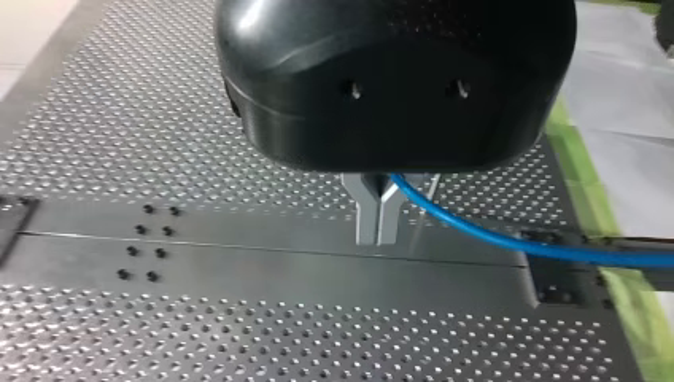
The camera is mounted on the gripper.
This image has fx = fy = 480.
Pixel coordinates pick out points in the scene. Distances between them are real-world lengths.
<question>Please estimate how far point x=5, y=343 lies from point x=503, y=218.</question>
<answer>55.4 cm</answer>
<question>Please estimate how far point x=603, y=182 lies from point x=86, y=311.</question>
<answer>65.4 cm</answer>
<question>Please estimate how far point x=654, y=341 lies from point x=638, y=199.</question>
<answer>21.5 cm</answer>
